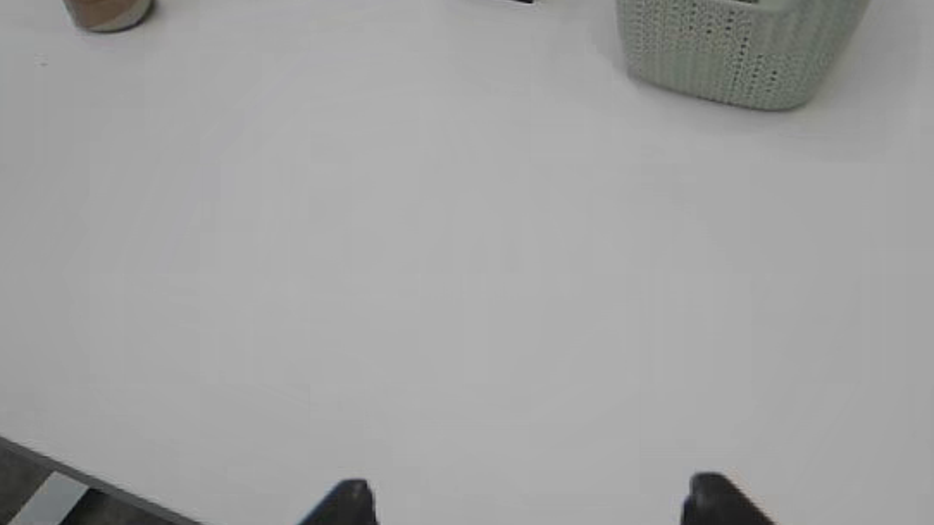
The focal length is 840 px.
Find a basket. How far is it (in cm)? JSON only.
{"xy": [738, 40], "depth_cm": 48.6}
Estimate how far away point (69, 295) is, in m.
0.439
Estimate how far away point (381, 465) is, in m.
0.378
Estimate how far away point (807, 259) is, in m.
0.452
